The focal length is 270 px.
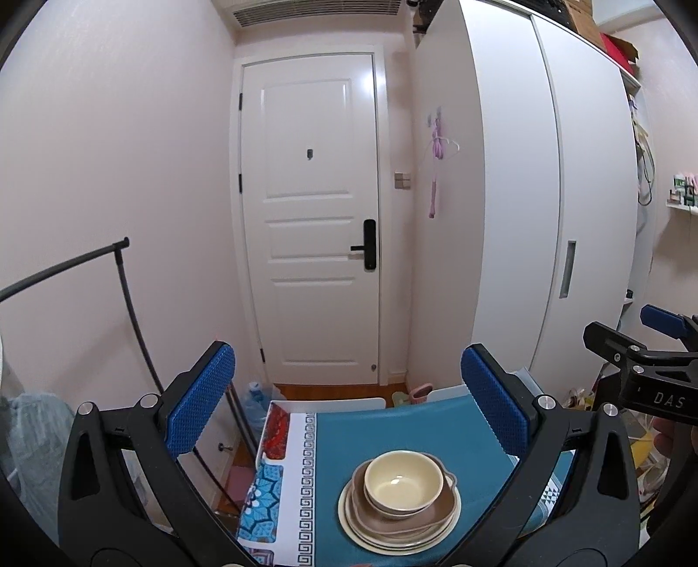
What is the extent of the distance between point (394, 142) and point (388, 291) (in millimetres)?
804

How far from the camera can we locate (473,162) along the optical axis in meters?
0.71

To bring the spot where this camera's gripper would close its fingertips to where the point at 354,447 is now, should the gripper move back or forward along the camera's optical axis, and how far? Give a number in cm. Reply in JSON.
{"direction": "forward", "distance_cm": 42.5}

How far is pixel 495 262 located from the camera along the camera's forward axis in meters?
0.72

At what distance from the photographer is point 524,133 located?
60.5cm

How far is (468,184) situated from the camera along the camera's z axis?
0.76 metres

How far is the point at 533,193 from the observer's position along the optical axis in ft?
2.16

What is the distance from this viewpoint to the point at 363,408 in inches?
25.79

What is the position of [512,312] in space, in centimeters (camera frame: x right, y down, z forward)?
(54.6, 11.0, 77.1)

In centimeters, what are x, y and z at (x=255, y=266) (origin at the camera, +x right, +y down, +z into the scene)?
(-49.7, -7.0, 141.6)

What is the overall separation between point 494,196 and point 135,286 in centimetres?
106.2

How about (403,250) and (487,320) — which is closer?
(487,320)

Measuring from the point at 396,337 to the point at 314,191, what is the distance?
37.74 inches

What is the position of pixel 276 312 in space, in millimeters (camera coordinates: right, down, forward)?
(-401, 190, 1498)

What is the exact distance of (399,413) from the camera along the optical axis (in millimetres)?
648

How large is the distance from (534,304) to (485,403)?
903mm

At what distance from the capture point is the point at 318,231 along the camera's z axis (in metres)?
1.38

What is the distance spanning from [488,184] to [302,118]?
1008 mm

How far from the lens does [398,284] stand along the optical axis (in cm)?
148.5

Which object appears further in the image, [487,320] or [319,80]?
[319,80]

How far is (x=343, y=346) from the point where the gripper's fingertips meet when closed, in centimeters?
150.1

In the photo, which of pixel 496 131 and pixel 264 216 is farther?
pixel 264 216

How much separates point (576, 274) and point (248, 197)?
1.54 meters

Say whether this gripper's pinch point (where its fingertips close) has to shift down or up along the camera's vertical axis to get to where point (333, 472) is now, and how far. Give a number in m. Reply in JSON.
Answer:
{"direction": "down", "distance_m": 0.389}

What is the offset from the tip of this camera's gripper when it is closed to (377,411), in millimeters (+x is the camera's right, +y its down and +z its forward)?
(79, 316, 526)
